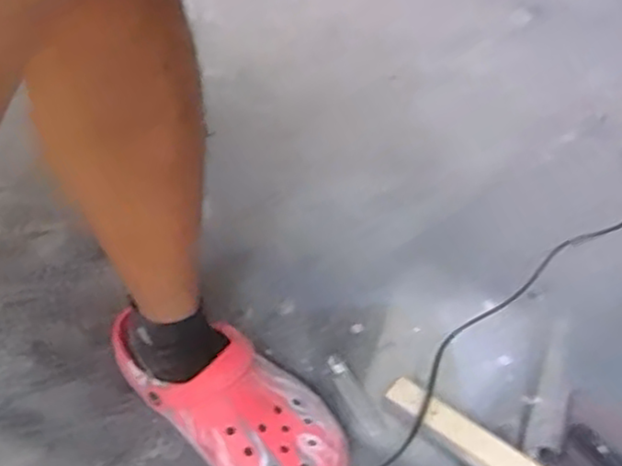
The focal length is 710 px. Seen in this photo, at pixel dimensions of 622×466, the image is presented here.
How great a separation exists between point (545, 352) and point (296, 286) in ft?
0.845

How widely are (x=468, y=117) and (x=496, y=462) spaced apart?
0.575 metres

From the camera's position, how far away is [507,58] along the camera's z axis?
3.709 ft

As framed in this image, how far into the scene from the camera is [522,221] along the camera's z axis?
89.5cm

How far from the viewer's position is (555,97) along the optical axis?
106.1 cm

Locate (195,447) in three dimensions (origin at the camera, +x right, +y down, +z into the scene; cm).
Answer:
(-10.3, 19.0, 60.4)

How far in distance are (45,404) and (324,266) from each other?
34.3 cm

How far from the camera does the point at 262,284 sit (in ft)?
2.543

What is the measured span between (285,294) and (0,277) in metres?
0.313

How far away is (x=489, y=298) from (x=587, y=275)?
0.119 meters

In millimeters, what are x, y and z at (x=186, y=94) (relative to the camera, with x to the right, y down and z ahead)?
(-81, -86, 456)

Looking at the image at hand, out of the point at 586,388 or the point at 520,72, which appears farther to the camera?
the point at 520,72

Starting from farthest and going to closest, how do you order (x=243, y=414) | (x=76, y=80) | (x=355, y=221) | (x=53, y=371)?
(x=355, y=221) → (x=53, y=371) → (x=243, y=414) → (x=76, y=80)

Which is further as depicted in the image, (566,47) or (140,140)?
(566,47)

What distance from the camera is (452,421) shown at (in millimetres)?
620

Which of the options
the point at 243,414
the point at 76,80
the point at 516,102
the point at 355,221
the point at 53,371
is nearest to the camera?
the point at 76,80

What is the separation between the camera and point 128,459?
0.611 meters

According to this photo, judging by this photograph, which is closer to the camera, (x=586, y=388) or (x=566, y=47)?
(x=586, y=388)

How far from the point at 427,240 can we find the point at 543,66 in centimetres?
38.6

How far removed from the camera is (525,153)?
0.982m

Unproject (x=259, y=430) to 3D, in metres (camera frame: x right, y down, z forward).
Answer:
(-0.045, 0.166, 0.582)

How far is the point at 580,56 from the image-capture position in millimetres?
1102

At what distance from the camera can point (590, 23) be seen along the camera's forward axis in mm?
1160
